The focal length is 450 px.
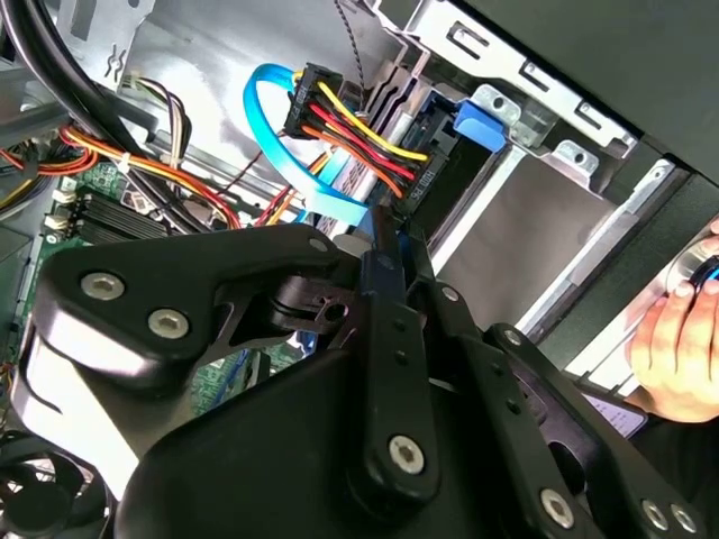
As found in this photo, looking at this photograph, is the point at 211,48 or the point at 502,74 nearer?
the point at 502,74

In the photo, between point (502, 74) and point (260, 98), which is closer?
point (502, 74)

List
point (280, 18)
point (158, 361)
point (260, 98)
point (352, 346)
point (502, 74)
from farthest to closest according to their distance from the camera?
point (260, 98), point (280, 18), point (502, 74), point (352, 346), point (158, 361)

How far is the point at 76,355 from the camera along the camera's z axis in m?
0.068

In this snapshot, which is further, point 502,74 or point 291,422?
point 502,74

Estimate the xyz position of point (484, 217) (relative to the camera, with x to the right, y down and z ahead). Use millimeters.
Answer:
(80, -32, 282)

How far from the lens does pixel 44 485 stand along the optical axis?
304 mm

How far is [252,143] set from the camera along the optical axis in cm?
29.6

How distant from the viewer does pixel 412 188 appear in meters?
0.148

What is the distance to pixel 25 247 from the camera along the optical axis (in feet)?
1.008

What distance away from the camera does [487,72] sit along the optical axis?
0.417 feet

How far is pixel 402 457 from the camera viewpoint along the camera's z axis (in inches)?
2.50

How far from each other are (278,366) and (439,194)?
253 millimetres

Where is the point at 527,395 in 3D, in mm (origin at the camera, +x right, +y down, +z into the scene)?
(41, 31, 107)

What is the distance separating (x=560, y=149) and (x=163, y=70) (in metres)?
0.239

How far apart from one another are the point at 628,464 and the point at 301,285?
0.078 meters

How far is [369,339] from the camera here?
0.279 feet

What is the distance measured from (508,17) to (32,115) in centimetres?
23.0

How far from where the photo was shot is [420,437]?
6.8cm

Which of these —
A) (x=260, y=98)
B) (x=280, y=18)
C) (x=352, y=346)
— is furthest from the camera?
(x=260, y=98)

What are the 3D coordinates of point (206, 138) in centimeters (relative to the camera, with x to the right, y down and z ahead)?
(-10.1, -8.5, 29.3)

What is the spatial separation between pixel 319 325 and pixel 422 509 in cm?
5.9

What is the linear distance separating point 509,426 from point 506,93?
107mm
